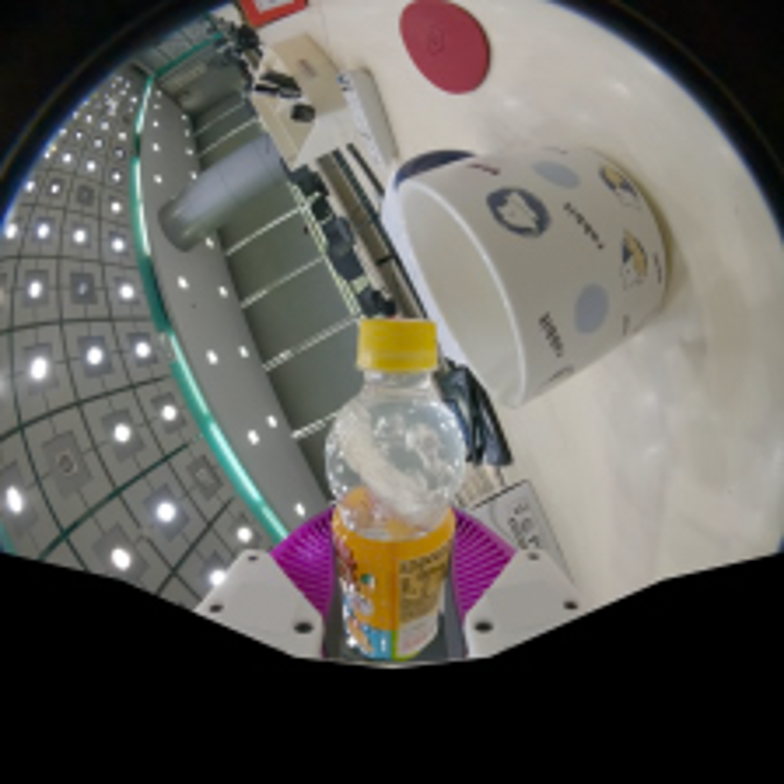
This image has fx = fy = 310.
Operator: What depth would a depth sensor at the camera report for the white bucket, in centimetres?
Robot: 6.2
